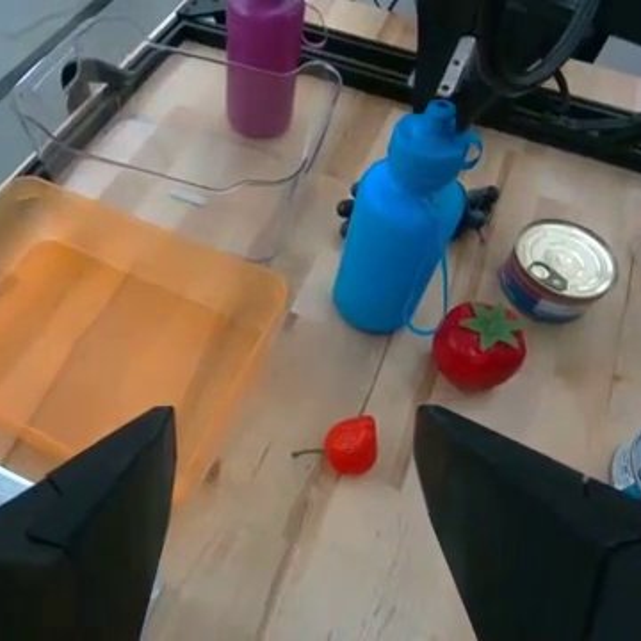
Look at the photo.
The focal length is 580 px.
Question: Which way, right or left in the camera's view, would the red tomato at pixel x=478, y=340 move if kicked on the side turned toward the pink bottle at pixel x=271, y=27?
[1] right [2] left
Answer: 1

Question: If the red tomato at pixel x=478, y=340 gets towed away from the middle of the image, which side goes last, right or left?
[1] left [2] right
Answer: 1

